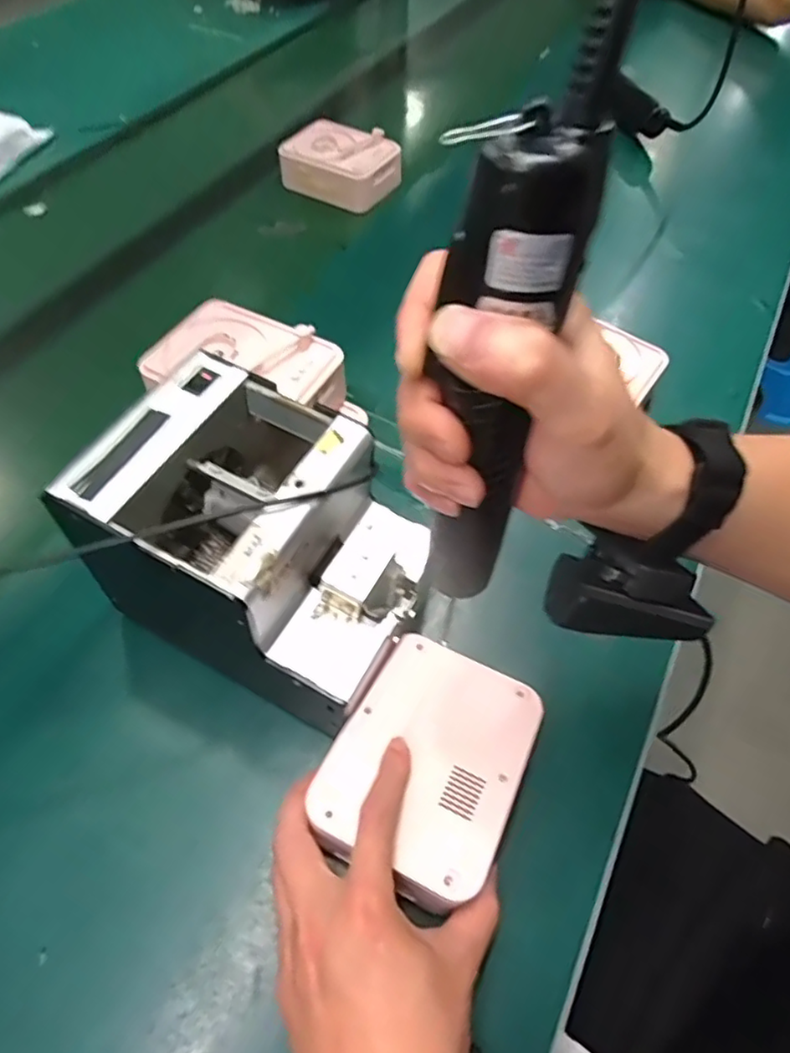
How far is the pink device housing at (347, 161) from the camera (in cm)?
76.1
